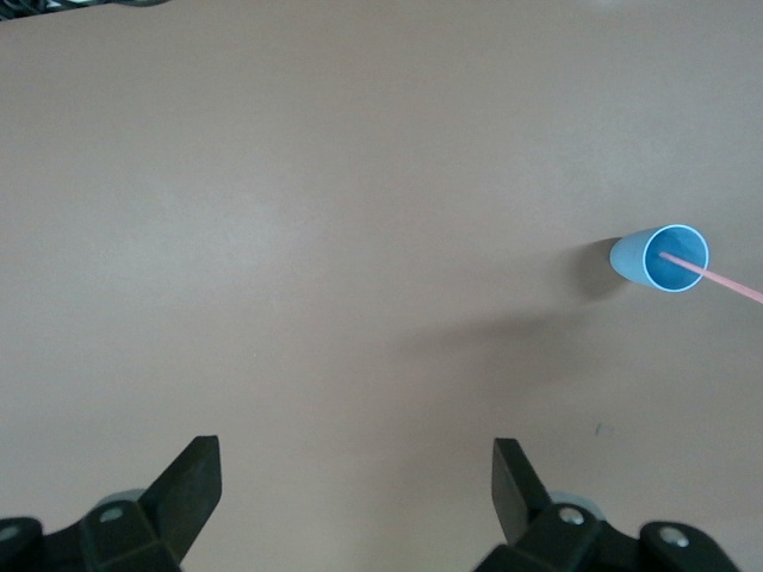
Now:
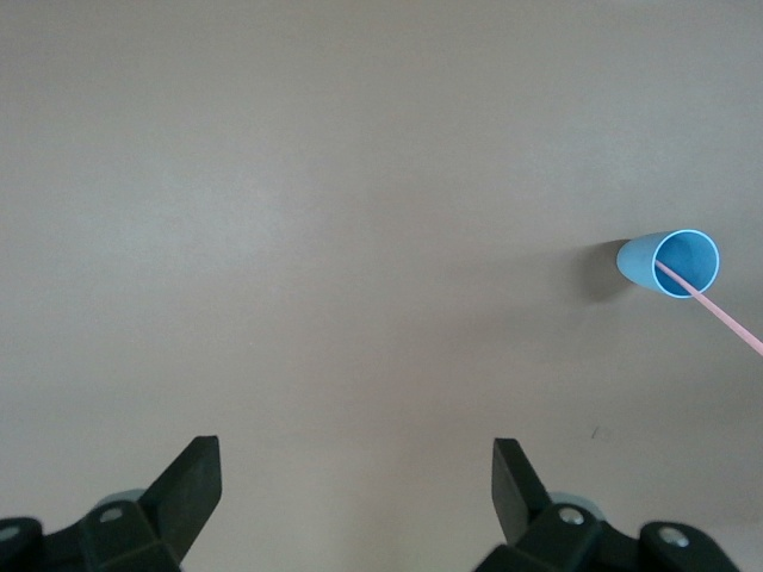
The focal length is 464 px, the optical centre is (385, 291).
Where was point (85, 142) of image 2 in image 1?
[87, 166]
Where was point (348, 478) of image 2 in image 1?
[356, 485]
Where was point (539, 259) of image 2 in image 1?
[533, 260]
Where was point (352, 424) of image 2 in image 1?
[357, 431]
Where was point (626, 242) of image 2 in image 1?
[618, 240]
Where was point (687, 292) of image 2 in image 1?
[679, 286]
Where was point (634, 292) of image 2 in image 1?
[629, 289]
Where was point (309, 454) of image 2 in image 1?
[316, 463]
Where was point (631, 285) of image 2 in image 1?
[625, 282]
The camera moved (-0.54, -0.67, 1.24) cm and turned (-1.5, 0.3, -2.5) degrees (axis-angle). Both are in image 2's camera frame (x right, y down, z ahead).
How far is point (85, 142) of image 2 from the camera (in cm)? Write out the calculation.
Same point in image 1: (87, 166)
Lens distortion: small
Without the rotation = (87, 166) rotated by (1.5, -0.3, 2.5) degrees = (87, 139)
Shift in y = 139 - 142 = -3 px, too small to triangulate
Depth by eye ≈ 58.9 cm
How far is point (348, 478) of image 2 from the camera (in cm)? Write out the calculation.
Same point in image 1: (356, 485)
Lens distortion: small
Without the rotation = (356, 485) rotated by (1.5, -0.3, 2.5) degrees = (346, 469)
Shift in y = 469 - 478 = -9 px, too small to triangulate
Depth by eye ≈ 66.0 cm
